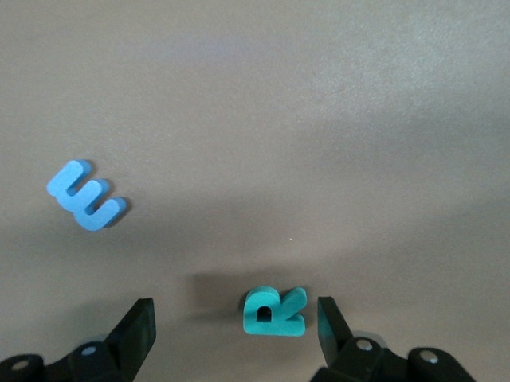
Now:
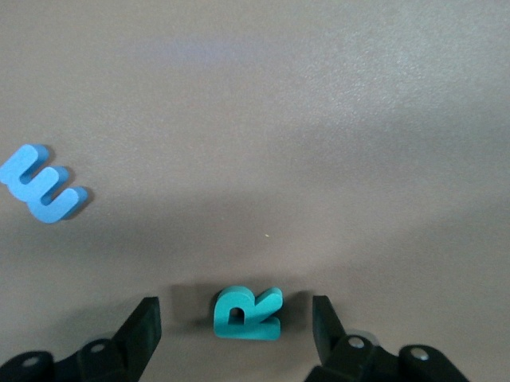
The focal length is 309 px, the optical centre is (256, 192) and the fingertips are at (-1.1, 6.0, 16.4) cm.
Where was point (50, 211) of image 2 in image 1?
[94, 220]
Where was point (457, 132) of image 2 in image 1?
[460, 128]
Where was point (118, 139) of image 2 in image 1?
[152, 152]
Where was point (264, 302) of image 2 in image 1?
[290, 301]
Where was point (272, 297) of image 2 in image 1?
[296, 296]
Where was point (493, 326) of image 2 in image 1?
[507, 323]
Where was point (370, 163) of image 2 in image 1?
[377, 160]
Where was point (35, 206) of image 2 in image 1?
[80, 216]
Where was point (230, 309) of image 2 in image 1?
[258, 308]
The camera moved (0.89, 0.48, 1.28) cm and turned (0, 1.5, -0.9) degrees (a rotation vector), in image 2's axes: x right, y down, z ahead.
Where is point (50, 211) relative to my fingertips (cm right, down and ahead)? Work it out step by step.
Match in image 1: (94, 220)
Lens distortion: small
With the camera's turn undone = (94, 220) rotated by (0, -1.5, 0.9) degrees = (83, 218)
Disparity in x = 83 − 50 = 33 px
Pixels from centre = 83 − 256 = -173 px
Depth = (focal length × move right − pixels from centre × move ahead) ÷ disparity = (309 × 0.89 − (-173) × 1.28) ÷ 33 = (275.01 − (-221.44)) ÷ 33 = 496.45 ÷ 33 = 15.0 cm
Right of the camera = (x − centre x) × depth ÷ focal length = (50 − 256) × 15.0 ÷ 309 = -10.0 cm
Down from the camera = (y − centre y) × depth ÷ focal length = (211 − 192) × 15.0 ÷ 309 = 0.9 cm
Offset = (right, down, depth) − fingertips = (-10.0, 0.9, 15.0) − (-1.1, 6.0, 16.4) = (-8.9, -5.1, -1.4) cm
Is that point where the fingertips would close? no
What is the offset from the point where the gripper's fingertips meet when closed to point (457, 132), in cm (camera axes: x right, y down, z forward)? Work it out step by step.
Match in image 1: (460, 128)
Lens distortion: small
With the camera's turn undone = (460, 128) rotated by (0, -1.5, 0.9) degrees = (450, 132)
Disparity in x = 450 − 457 = -7 px, too small to triangulate
Depth ≈ 14.8 cm
Right of the camera = (x − centre x) × depth ÷ focal length = (457 − 256) × 14.8 ÷ 309 = 9.6 cm
Down from the camera = (y − centre y) × depth ÷ focal length = (132 − 192) × 14.8 ÷ 309 = -2.9 cm
Offset = (right, down, depth) − fingertips = (9.6, -2.9, 14.8) − (-1.1, 6.0, 16.4) = (10.7, -8.9, -1.6) cm
Is that point where the fingertips would close? no
